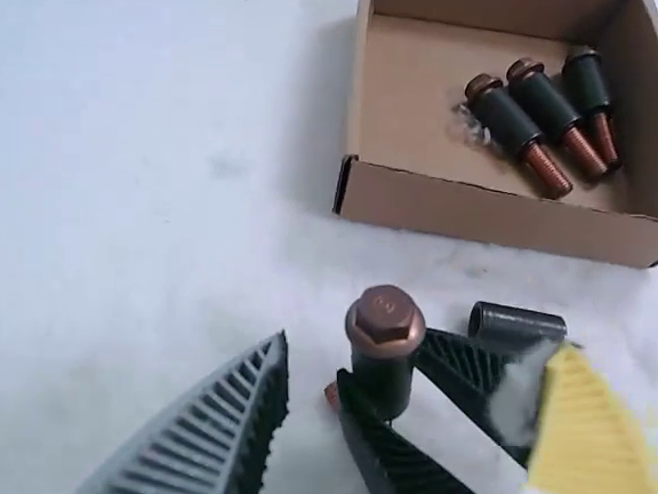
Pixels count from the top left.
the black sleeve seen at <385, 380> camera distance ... 13 centimetres
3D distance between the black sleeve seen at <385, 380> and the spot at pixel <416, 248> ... 11 centimetres
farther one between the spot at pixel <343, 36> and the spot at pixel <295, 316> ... The spot at pixel <343, 36>
